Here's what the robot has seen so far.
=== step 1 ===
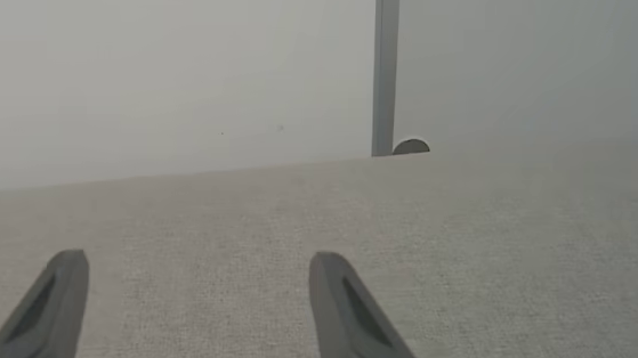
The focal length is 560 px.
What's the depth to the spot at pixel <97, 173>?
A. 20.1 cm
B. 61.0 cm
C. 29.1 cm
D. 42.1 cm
B
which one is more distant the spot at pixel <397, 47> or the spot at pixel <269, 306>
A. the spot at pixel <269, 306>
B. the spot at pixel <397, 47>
B
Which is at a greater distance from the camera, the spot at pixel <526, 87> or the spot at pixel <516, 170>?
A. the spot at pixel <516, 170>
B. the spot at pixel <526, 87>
B
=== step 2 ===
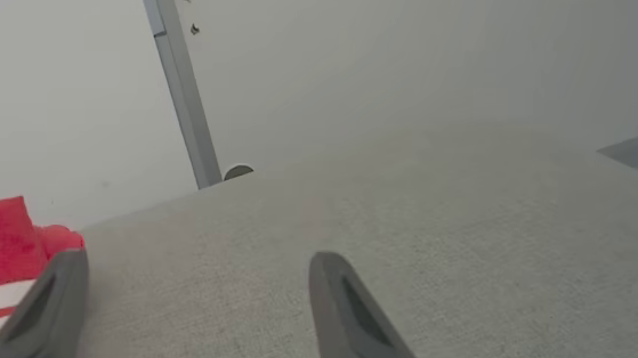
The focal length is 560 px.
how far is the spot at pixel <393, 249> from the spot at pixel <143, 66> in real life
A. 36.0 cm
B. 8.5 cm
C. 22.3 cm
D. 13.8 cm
A
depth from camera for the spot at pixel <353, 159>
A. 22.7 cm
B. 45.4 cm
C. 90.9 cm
B
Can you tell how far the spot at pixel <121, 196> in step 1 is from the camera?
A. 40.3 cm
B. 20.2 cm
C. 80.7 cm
A
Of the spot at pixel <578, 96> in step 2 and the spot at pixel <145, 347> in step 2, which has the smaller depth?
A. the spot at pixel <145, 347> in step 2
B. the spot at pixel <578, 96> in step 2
A
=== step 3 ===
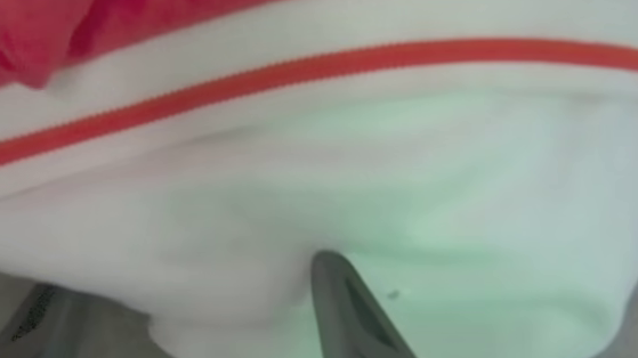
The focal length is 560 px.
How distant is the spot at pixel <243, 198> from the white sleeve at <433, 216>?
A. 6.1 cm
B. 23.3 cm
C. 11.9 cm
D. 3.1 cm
D
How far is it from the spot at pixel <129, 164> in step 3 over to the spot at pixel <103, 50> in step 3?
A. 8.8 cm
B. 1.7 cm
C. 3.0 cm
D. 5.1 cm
B
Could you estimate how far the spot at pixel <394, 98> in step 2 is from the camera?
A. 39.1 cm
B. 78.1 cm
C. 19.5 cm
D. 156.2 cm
B
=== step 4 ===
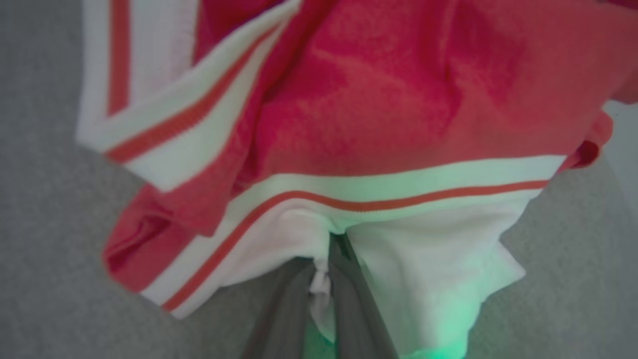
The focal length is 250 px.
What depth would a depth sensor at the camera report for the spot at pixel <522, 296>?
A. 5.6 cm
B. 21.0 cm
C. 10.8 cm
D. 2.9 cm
C
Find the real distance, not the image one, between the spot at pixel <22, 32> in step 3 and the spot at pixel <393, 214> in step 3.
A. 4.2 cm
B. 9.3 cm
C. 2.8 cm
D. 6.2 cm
D
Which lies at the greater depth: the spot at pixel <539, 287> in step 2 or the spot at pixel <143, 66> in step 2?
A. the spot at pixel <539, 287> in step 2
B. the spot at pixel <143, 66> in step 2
B
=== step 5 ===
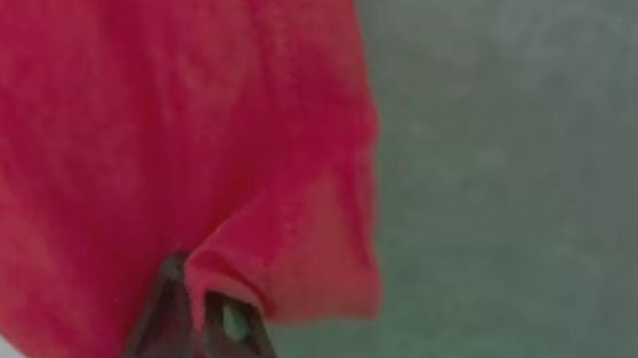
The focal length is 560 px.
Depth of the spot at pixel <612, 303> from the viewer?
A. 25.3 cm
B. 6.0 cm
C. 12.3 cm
C
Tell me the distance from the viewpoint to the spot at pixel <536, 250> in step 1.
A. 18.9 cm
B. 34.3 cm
B
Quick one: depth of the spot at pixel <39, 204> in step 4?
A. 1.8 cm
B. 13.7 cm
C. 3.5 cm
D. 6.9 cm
D
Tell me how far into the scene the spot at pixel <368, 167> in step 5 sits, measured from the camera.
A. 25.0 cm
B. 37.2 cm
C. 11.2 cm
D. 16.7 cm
C
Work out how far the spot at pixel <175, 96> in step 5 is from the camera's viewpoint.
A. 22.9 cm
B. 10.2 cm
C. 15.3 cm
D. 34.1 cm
B
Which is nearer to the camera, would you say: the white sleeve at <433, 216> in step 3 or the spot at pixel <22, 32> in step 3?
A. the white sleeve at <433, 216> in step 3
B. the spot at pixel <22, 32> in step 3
B
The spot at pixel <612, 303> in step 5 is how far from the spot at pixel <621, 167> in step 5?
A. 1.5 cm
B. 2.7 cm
B
